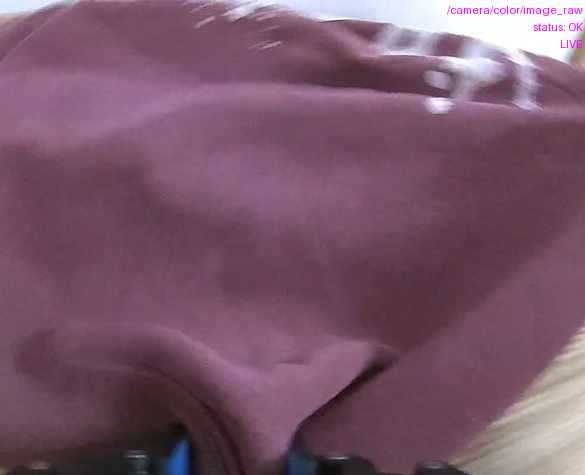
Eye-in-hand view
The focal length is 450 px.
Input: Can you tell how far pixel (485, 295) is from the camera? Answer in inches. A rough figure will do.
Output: 6 inches
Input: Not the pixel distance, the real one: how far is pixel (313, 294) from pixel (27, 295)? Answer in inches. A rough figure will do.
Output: 4 inches
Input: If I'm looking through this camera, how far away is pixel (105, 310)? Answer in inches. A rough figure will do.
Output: 6 inches
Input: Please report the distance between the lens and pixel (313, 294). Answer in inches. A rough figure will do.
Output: 7 inches
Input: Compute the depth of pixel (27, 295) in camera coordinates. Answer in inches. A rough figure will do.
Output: 6 inches
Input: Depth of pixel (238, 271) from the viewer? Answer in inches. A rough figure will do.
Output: 7 inches
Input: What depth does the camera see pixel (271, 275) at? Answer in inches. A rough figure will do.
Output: 7 inches
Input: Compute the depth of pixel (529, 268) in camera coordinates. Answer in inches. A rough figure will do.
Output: 6 inches
